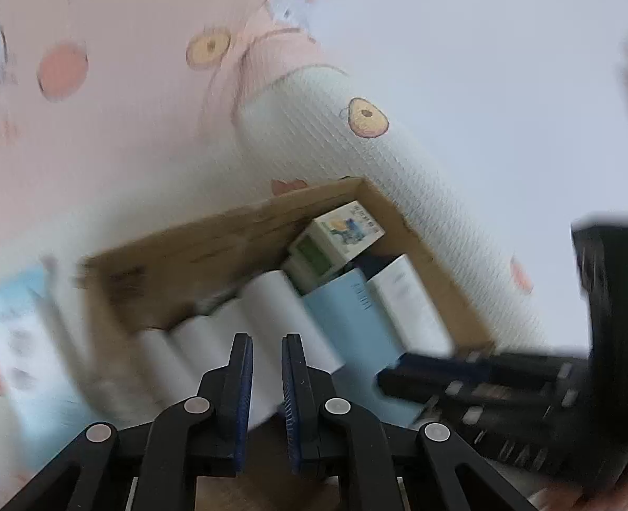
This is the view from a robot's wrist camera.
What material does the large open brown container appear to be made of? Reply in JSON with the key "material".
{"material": "cardboard"}
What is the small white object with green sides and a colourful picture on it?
A small carton
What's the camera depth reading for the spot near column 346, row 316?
239 millimetres
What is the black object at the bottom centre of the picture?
It is a robotic gripper with two fingers.
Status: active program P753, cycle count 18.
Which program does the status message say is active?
Program P753
